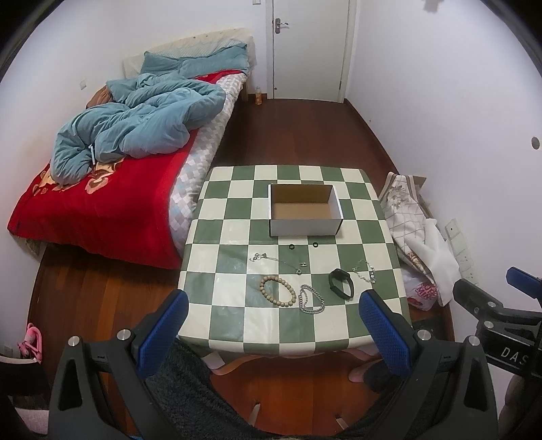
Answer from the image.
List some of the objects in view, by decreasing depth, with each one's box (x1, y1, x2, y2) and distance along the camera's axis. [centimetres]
1. blue duvet: [50, 72, 225, 184]; 69.0 cm
2. white cardboard box: [268, 184, 343, 237]; 59.8 cm
3. black fitness band: [328, 268, 354, 300]; 46.5 cm

